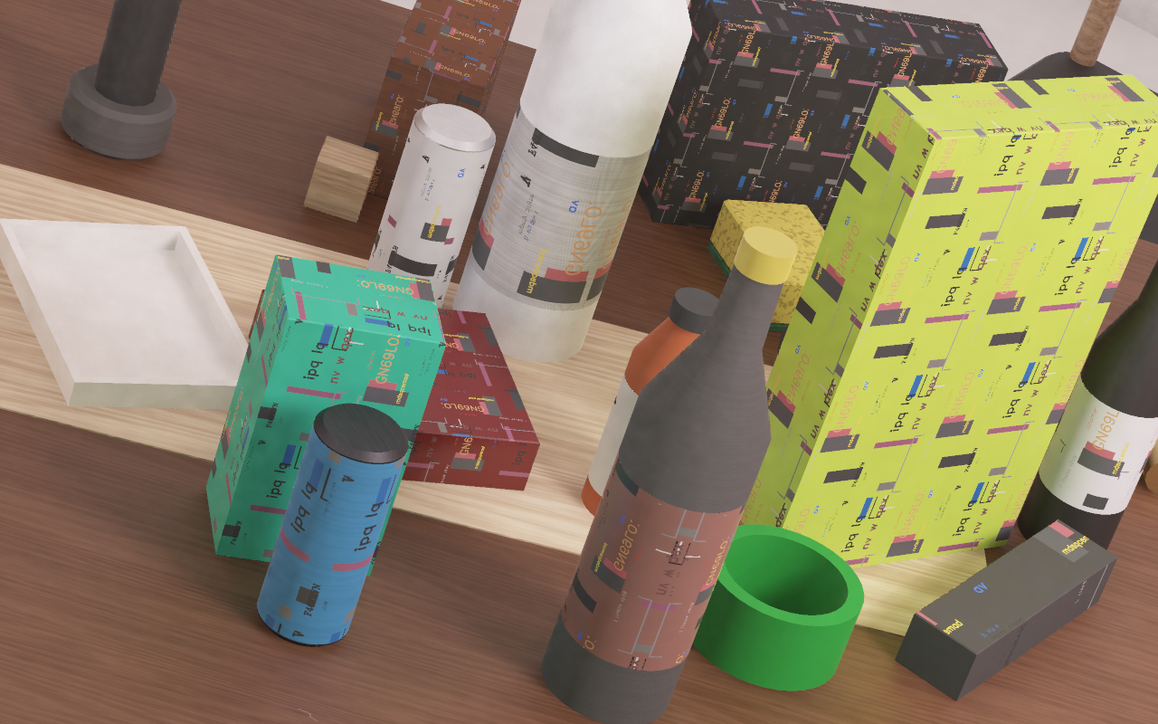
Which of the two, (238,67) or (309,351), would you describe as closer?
(309,351)

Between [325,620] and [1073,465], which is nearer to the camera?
[325,620]

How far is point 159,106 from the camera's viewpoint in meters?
2.536

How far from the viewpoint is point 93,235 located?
7.946ft

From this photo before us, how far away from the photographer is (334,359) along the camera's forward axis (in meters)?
2.136

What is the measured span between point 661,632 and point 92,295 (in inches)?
18.04

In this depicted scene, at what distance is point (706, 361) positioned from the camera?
6.813 ft

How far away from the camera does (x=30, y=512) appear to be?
218.0 centimetres

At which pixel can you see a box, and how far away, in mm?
(953, 311), 2281 mm

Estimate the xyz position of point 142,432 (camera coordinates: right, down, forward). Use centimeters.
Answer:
(-25.6, 4.1, 227.7)

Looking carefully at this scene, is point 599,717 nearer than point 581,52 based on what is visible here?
Yes

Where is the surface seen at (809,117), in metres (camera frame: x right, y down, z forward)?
(0.157, -0.167, 2.658)

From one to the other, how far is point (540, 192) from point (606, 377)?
0.142 m

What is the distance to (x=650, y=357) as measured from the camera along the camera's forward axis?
2.292m

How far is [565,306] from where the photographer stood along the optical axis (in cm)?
245.6

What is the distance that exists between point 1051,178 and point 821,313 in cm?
15.5

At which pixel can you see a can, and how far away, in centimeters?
(433,195), 241.8 centimeters

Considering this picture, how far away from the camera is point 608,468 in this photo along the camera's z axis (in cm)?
232.8

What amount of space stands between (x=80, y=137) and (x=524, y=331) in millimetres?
323
